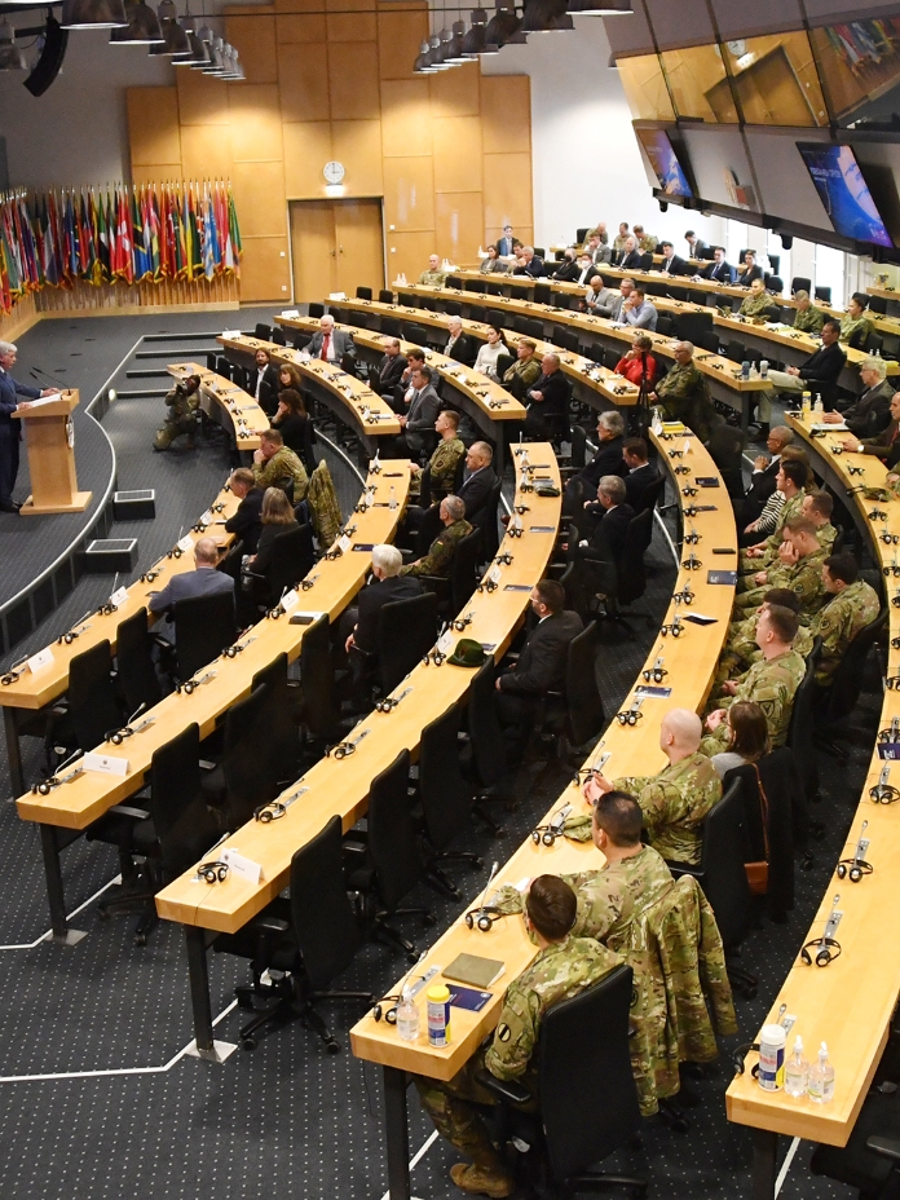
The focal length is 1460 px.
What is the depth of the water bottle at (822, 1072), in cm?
434.0
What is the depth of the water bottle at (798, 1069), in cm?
435.2
